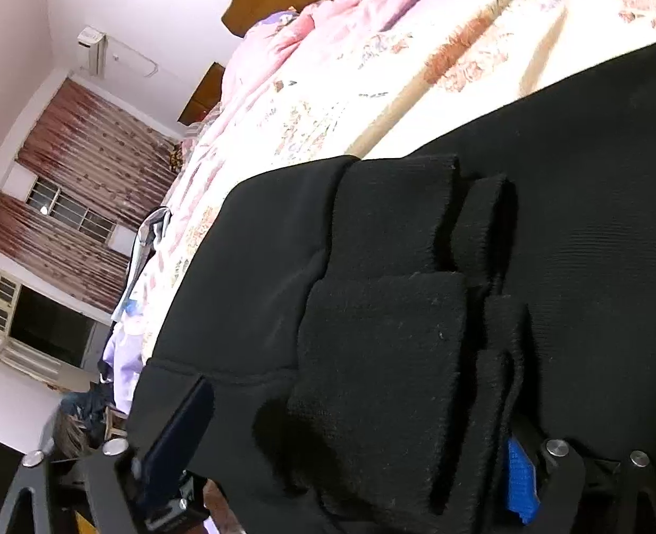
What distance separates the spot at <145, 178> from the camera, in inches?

Somewhere near 137.7 inches.

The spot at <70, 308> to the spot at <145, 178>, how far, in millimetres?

About 1823 millimetres, straight-line.

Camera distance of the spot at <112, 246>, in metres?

Maybe 3.234 metres.

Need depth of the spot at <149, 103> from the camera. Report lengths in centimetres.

The depth is 313.7 centimetres.

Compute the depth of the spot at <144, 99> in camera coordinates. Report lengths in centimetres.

Looks like 308.2 centimetres.

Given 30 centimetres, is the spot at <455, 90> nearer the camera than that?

Yes

